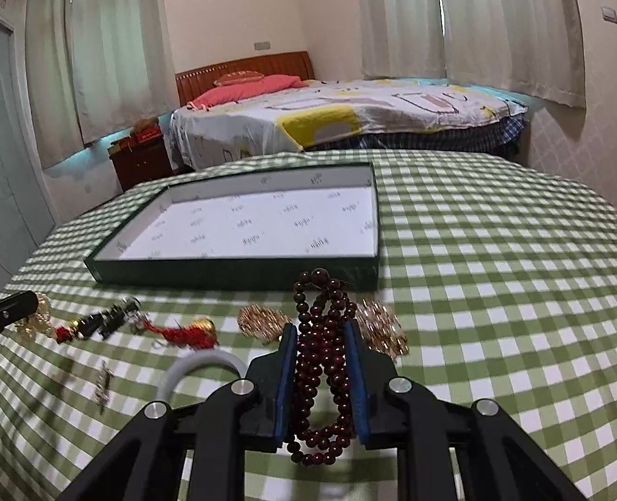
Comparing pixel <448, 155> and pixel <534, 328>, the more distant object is pixel <448, 155>.
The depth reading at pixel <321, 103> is 0.777 meters.
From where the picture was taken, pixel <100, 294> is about 0.270 meters away.
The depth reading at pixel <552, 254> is 0.219 meters.
